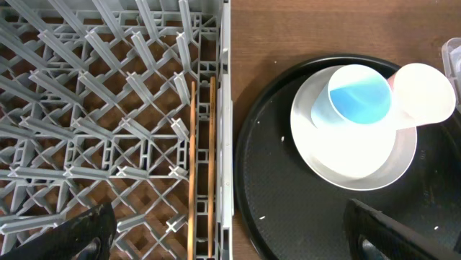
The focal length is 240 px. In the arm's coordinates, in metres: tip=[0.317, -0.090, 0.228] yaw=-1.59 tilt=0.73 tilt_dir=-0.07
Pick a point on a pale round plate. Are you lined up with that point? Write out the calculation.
Pale round plate: at (361, 159)
Where the gripper would land if it went straight down: (222, 203)
Offset right in the image ≈ 0.205 m
Offset up in the image ≈ 0.061 m
Image right, in the arm's axes = (cos(yaw), sin(yaw)) = (cos(-1.59), sin(-1.59)) = (-0.019, -1.000)
Image up, in the arm's axes = (-sin(yaw), cos(yaw)) = (1.000, -0.019)
Move = offset right × image right + offset up × image up = 0.205 × (-0.019, -1.000) + 0.061 × (1.000, -0.019) = (0.057, -0.206) m
Target = tip + move = (0.317, -0.090) + (0.057, -0.206) = (0.374, -0.296) m
Distance to move = √(0.057² + (-0.206)²) = 0.214 m
Lined up (within 0.02 m)? 0.214 ≥ 0.02, so no
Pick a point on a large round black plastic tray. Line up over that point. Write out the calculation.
Large round black plastic tray: at (292, 204)
Where the gripper would land if it went straight down: (222, 203)
Offset right in the image ≈ 0.098 m
Offset up in the image ≈ -0.003 m
Image right, in the arm's axes = (cos(yaw), sin(yaw)) = (cos(-1.59), sin(-1.59)) = (-0.019, -1.000)
Image up, in the arm's axes = (-sin(yaw), cos(yaw)) = (1.000, -0.019)
Move = offset right × image right + offset up × image up = 0.098 × (-0.019, -1.000) + (-0.003) × (1.000, -0.019) = (-0.005, -0.098) m
Target = tip + move = (0.317, -0.090) + (-0.005, -0.098) = (0.312, -0.188) m
Distance to move = √((-0.005)² + (-0.098)²) = 0.098 m
Lined up before moving (within 0.02 m)? 0.098 ≥ 0.02, so no
